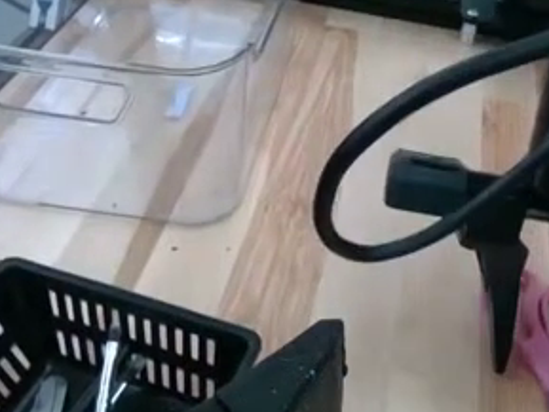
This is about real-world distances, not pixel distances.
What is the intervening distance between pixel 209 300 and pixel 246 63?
11.8 cm

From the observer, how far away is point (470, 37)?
504mm

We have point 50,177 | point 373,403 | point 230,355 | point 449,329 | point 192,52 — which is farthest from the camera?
point 192,52

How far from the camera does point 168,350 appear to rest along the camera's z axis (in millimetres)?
263

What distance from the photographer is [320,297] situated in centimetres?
32.1

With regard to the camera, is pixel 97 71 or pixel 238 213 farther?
pixel 238 213

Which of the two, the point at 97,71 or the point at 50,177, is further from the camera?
the point at 50,177

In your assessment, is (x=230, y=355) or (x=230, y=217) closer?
(x=230, y=355)

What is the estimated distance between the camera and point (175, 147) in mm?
319

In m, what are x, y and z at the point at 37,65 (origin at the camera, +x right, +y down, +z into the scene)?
(-0.098, -0.059, 0.289)

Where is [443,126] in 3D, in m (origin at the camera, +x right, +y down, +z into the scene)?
(0.120, -0.057, 0.427)

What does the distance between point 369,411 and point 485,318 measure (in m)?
0.084

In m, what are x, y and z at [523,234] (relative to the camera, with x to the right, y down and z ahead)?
(0.151, 0.017, 0.354)

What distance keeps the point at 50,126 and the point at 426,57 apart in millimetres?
298

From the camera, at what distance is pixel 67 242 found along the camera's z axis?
35.0cm

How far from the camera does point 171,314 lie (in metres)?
0.252

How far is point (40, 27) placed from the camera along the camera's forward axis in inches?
19.69

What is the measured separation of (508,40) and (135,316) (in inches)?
15.76

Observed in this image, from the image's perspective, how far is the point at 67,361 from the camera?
290 millimetres

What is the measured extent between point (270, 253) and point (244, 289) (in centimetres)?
2.8

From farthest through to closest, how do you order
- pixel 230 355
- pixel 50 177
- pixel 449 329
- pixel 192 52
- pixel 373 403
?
pixel 192 52 → pixel 50 177 → pixel 449 329 → pixel 373 403 → pixel 230 355

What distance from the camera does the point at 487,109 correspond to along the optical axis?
1.456ft

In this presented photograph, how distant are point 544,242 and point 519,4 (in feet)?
0.807
